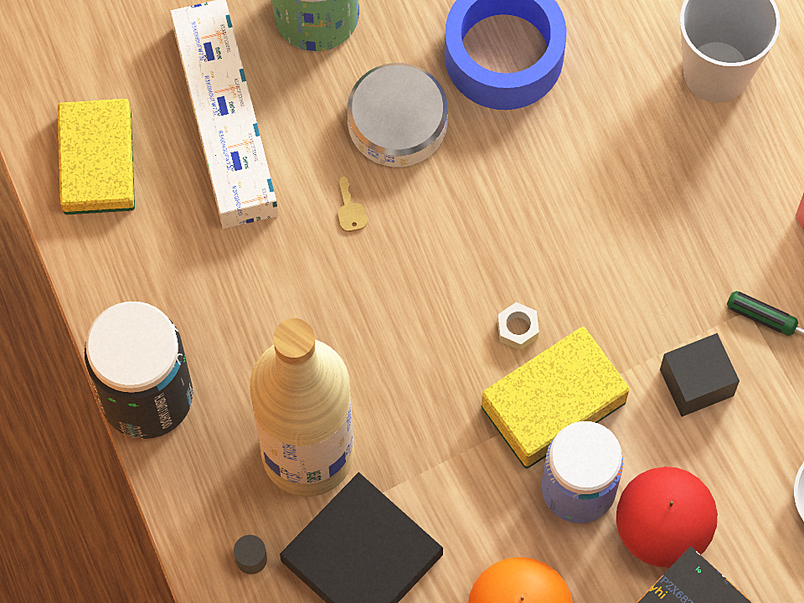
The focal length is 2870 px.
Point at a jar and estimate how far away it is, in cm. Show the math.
Position in the image: (582, 472)
Edges: (544, 465), (620, 478)
Size in the image = √((620 − 544)² + (478 − 465)²) = 77 px
Actual size ≈ 6.1 cm
Distance = focal length × actual size ÷ size in the image = 2870 × 6.1 ÷ 77 = 227.4 cm
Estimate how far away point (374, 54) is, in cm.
247.5
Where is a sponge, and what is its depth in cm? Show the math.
Position in the image: (95, 157)
Edges: (93, 100), (97, 212)
Size in the image = √((97 − 93)² + (212 − 100)²) = 112 px
Actual size ≈ 9.6 cm
Distance = focal length × actual size ÷ size in the image = 2870 × 9.6 ÷ 112 = 246.0 cm
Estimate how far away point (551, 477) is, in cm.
226.7
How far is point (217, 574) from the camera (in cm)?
232.8
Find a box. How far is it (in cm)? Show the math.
Position in the image: (224, 114)
Edges: (196, 120), (252, 106)
Size in the image = √((252 − 196)² + (120 − 106)²) = 58 px
Actual size ≈ 4.9 cm
Distance = focal length × actual size ÷ size in the image = 2870 × 4.9 ÷ 58 = 242.5 cm
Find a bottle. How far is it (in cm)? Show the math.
Position in the image: (302, 411)
Edges: (253, 413), (350, 401)
Size in the image = √((350 − 253)² + (413 − 401)²) = 98 px
Actual size ≈ 7.4 cm
Distance = focal length × actual size ÷ size in the image = 2870 × 7.4 ÷ 98 = 216.7 cm
